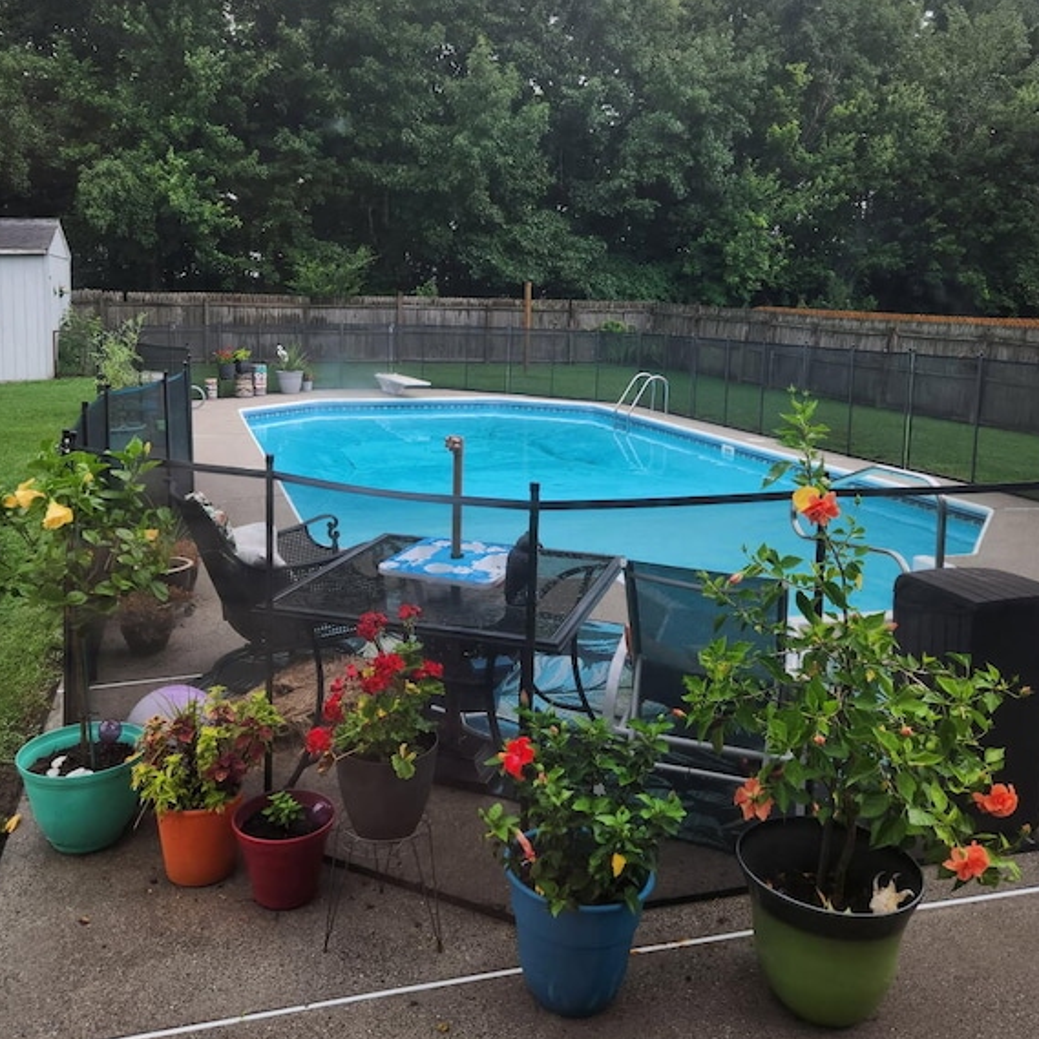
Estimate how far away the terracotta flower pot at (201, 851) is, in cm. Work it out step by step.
Opposite edges: (196, 809), (196, 888)
Physical size ~ 22.6 cm
Size in the image = 888 - 809 = 79 px
Focal length ~ 940 px
Depth = focal length * physical size / size in the image = 940 * 22.6 / 79 = 268.9 cm
